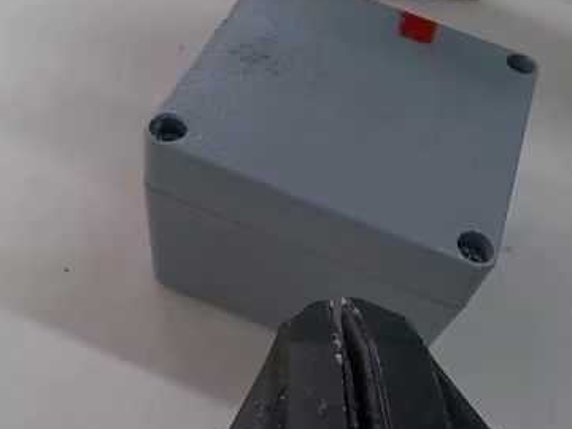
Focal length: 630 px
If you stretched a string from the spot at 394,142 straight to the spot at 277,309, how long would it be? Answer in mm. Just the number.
52

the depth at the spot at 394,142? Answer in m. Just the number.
0.141

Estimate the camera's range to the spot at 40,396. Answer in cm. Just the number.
15.1

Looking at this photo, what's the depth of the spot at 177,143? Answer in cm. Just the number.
13.0

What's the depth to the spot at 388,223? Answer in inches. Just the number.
5.0

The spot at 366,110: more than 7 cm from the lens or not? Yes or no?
Yes.

